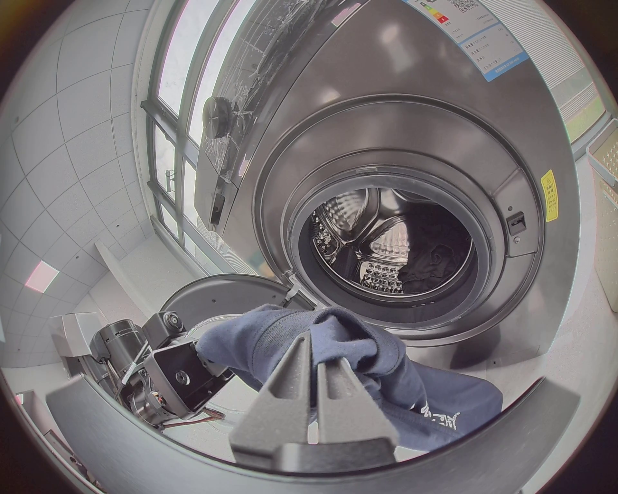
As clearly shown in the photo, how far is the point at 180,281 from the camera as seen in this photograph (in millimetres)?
2915

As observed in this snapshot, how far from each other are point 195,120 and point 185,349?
69.78 inches

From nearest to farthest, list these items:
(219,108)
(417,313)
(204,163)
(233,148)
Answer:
(219,108), (233,148), (204,163), (417,313)

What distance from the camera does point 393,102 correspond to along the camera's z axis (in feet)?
0.341

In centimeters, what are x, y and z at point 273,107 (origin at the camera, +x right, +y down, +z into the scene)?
(-3.9, -15.0, 14.6)

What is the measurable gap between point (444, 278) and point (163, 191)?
331.0 centimetres

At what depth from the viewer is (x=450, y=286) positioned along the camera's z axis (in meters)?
0.246

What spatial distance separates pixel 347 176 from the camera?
17.1 cm

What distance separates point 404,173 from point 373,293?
12.36 inches

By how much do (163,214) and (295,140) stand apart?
3622mm

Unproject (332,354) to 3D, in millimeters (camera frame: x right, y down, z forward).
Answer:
(10, 49, 68)

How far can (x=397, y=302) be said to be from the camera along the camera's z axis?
0.343 metres

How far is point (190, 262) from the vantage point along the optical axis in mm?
3080

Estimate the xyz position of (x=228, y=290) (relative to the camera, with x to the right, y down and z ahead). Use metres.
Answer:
(-0.168, 0.091, 0.318)

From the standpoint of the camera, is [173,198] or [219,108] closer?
[219,108]

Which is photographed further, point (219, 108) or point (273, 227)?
point (273, 227)

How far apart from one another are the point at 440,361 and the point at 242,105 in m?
0.635

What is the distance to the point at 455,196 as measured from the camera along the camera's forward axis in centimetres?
12.7

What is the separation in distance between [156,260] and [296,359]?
13.621 feet

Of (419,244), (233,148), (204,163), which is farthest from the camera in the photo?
(419,244)

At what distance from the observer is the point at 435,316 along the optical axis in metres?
0.240

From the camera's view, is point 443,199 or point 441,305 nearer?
point 443,199

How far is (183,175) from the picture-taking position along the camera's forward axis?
5.251 feet
